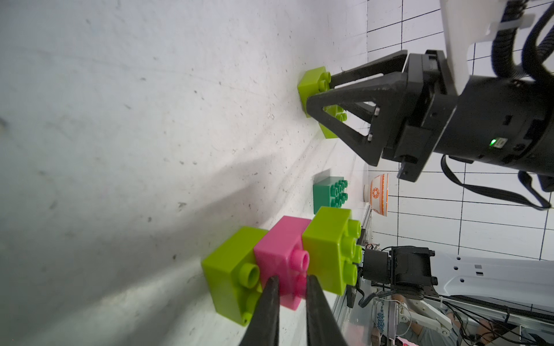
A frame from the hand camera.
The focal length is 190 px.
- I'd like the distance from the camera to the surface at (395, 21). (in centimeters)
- About 56.3 cm.
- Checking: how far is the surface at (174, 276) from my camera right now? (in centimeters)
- About 8.1 cm.
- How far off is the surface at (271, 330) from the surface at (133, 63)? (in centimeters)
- About 9.5 cm.
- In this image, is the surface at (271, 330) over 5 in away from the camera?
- No.
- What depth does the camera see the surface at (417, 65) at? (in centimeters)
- About 14.2 cm.
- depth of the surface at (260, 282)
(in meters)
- About 0.099 m.
